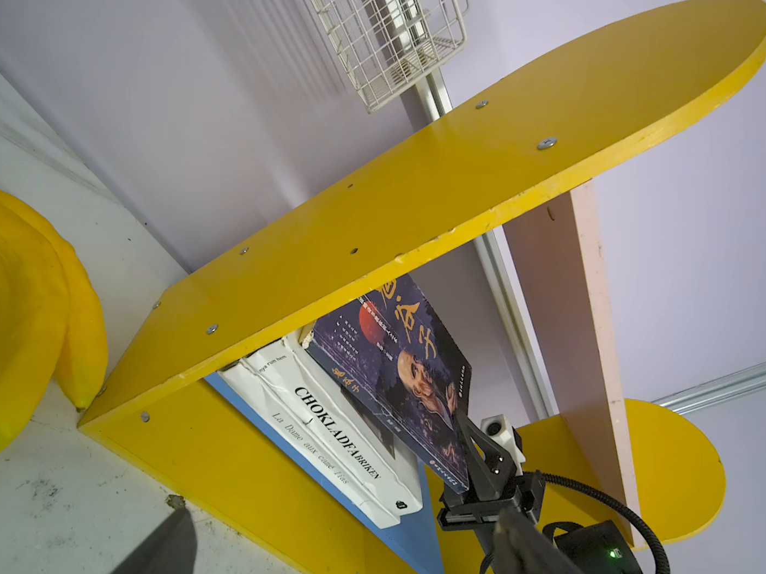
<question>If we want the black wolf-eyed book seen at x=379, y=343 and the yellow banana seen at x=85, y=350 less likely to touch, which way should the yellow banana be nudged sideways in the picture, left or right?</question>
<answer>left</answer>
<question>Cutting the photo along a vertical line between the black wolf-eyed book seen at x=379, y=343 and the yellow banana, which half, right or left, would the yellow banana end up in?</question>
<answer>left</answer>
